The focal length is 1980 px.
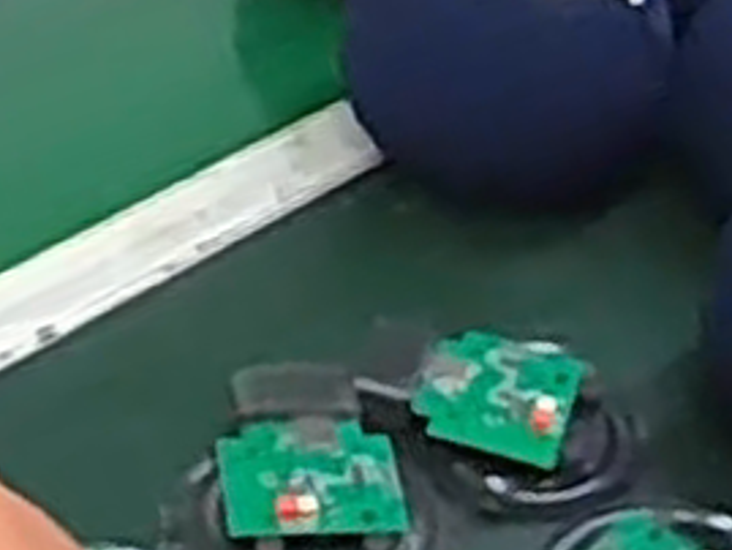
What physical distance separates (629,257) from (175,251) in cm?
17.8

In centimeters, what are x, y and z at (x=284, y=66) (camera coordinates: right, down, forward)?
(-4.2, -10.7, 101.7)

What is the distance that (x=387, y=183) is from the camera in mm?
796

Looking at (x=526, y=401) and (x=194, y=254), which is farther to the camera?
(x=194, y=254)

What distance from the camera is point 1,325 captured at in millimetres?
720

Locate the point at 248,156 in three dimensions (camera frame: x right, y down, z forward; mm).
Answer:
(-49, -50, 835)

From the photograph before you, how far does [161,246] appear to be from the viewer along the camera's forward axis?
77.7 cm

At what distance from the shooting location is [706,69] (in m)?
0.78

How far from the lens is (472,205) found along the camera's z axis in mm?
794

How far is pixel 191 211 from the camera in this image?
80.9 cm

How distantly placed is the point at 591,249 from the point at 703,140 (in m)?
0.06

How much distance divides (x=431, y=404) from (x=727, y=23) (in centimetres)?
19.9

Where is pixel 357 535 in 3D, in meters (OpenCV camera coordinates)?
(-0.003, 0.085, 0.650)

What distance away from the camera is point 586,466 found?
0.70 m

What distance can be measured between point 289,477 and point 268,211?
0.16 metres

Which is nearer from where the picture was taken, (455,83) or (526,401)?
(526,401)

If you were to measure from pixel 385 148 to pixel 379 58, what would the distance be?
37 millimetres

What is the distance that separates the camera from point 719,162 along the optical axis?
778 millimetres

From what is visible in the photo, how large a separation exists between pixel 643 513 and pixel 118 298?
218mm

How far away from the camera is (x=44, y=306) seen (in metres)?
0.74
